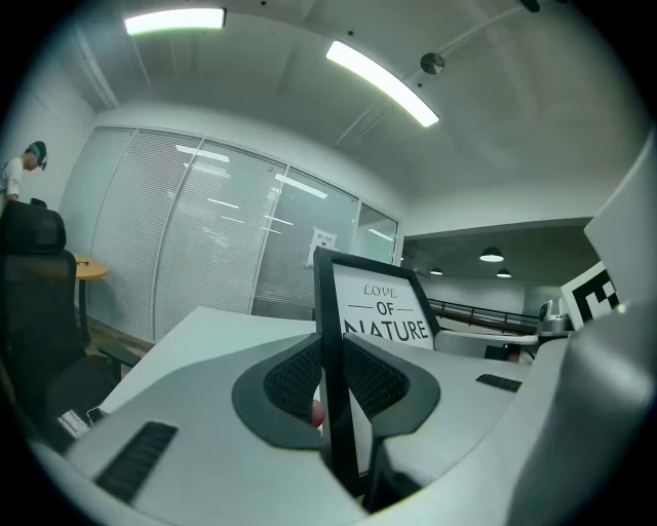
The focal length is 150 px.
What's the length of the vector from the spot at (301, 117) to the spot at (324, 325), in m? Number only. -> 2.51
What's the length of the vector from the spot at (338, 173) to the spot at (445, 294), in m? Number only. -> 6.41
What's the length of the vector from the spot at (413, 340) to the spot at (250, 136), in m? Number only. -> 2.22
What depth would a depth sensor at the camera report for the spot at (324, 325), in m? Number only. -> 0.11
